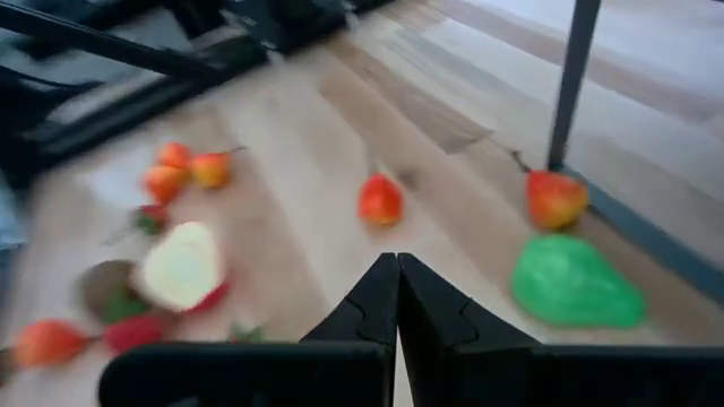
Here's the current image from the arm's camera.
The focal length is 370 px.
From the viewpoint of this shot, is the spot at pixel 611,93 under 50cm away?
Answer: Yes
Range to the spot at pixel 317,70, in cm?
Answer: 41.8cm
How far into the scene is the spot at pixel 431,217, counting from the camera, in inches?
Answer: 9.7in
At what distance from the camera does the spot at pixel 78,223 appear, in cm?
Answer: 35.2cm
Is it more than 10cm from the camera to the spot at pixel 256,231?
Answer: Yes
